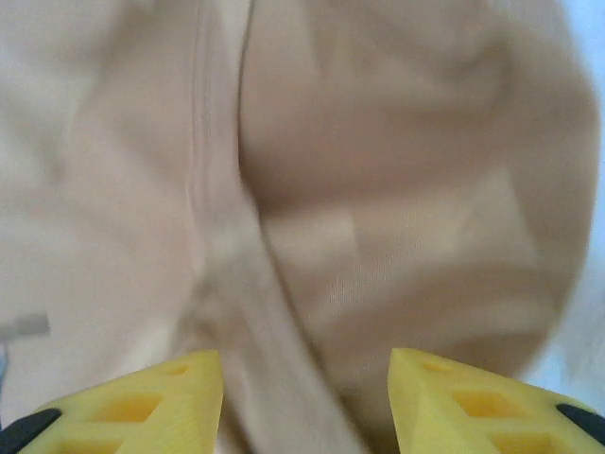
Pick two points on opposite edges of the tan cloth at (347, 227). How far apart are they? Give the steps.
Physical span ~ 12.8 cm
Endpoints: (129, 227), (588, 227)
Apparent span = 588 - 129 = 459 px
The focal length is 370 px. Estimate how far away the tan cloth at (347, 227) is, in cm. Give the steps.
Depth = focal length * physical span / apparent span = 370 * 12.8 / 459 = 10.3 cm
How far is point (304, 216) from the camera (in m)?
0.10
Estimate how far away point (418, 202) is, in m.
0.10
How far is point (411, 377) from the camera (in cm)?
7.5
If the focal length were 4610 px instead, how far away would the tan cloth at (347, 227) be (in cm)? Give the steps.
Depth = focal length * physical span / apparent span = 4610 * 12.8 / 459 = 128.6 cm
